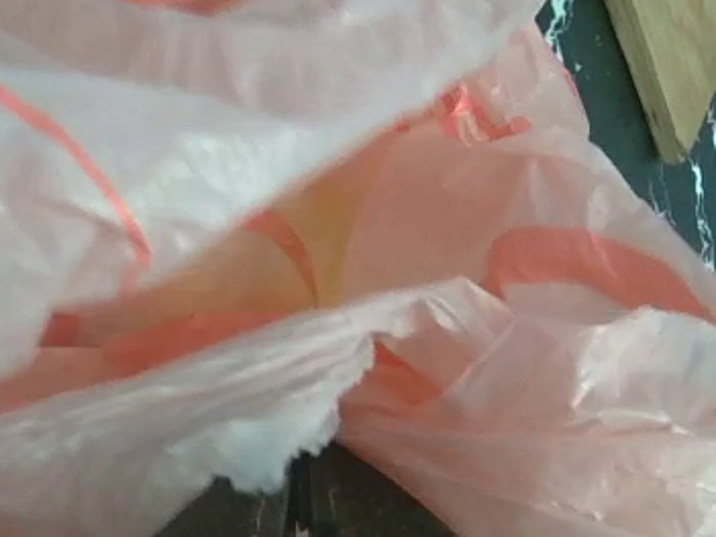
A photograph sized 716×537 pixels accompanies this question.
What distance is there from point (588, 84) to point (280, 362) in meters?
0.324

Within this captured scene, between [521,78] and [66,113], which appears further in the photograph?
[521,78]

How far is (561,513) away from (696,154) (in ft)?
1.458

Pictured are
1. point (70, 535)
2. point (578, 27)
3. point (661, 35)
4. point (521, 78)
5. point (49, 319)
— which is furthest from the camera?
point (661, 35)

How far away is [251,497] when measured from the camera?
0.094m

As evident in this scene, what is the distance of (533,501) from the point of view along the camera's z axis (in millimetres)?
105

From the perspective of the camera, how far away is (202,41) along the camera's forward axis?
0.135m

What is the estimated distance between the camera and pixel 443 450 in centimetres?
10.7

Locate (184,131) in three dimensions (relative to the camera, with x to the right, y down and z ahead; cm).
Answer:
(-2.5, -2.0, 12.8)

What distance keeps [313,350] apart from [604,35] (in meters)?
0.340

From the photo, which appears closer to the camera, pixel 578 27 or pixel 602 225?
pixel 602 225

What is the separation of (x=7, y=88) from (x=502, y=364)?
3.08 inches

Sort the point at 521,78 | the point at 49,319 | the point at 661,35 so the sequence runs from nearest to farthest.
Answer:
the point at 49,319, the point at 521,78, the point at 661,35

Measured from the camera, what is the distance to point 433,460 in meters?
0.107

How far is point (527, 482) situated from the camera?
106 mm

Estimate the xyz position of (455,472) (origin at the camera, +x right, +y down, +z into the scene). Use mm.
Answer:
(12, 25, 107)

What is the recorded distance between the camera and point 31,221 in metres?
0.120

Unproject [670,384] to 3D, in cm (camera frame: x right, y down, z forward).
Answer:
(4.0, 1.5, 11.5)

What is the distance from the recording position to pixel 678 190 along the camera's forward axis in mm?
491

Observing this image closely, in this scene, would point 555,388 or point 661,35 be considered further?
point 661,35

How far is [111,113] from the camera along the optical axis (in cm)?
12.6

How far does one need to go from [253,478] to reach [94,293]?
0.039m

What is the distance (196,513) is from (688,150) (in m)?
0.423
